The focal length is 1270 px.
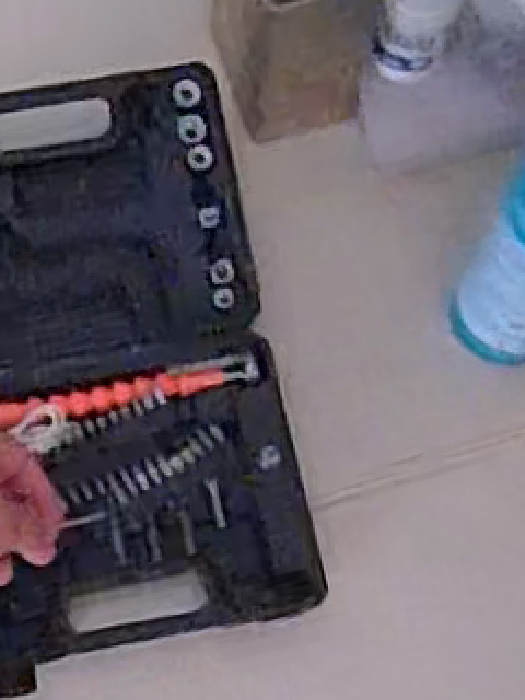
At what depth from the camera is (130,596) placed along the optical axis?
689mm

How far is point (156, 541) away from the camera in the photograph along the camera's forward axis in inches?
27.81

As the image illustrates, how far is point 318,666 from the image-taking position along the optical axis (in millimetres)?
724

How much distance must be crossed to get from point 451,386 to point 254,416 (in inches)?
5.03

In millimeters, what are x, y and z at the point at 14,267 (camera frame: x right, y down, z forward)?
(-146, -48, 744)

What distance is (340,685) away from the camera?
2.370 feet

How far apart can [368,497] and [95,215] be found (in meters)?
0.23

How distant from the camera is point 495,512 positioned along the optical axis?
2.448ft

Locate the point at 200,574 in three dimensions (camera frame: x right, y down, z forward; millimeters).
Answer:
(-34, 124, 698)

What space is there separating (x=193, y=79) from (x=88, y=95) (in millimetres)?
63

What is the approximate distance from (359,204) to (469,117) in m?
0.08

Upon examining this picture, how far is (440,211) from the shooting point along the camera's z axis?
805mm

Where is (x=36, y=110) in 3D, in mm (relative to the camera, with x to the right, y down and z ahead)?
(-134, -141, 758)

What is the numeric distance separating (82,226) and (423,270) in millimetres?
212

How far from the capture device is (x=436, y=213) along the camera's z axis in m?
0.81

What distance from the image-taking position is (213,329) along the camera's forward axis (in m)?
0.75

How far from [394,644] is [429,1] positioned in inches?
14.23

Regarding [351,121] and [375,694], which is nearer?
[375,694]

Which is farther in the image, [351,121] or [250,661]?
[351,121]

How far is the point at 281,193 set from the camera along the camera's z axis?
2.651 feet
